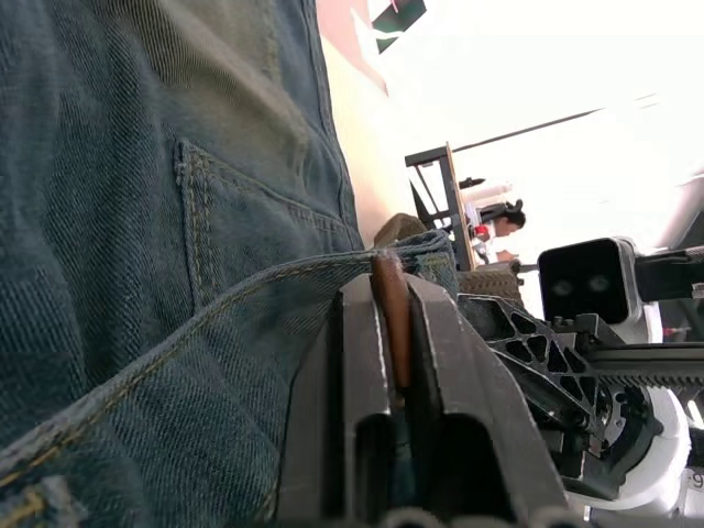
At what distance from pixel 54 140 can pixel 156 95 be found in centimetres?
4.1

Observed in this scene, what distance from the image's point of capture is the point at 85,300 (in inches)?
3.55

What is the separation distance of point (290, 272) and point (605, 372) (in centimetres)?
11.0

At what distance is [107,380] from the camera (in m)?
0.089

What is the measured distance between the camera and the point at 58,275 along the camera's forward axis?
3.30 inches

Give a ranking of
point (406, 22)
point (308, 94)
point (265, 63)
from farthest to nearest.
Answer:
point (406, 22) > point (308, 94) > point (265, 63)

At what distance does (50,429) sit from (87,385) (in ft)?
0.040

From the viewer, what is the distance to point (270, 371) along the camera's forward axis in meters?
0.130

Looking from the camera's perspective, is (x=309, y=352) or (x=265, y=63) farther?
(x=265, y=63)

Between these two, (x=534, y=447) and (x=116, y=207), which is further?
(x=116, y=207)

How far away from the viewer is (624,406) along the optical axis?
0.515 ft

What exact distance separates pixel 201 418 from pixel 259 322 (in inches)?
1.45

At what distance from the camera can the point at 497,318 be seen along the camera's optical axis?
0.124m

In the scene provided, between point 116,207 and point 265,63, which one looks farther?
point 265,63

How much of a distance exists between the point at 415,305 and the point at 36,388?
6.8 cm

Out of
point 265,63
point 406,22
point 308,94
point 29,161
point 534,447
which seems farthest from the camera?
point 406,22

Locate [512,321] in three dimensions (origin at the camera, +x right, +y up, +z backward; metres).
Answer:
(0.047, -0.018, -0.125)

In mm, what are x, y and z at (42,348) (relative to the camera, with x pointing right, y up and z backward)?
(-55, -16, -77)

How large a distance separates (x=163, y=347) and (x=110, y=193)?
38 millimetres

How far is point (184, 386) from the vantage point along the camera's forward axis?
0.103 m

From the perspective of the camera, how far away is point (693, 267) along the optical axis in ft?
0.586

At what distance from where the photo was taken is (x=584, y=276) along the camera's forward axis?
0.203 metres

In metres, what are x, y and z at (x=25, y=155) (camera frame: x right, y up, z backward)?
(-0.060, 0.019, -0.082)
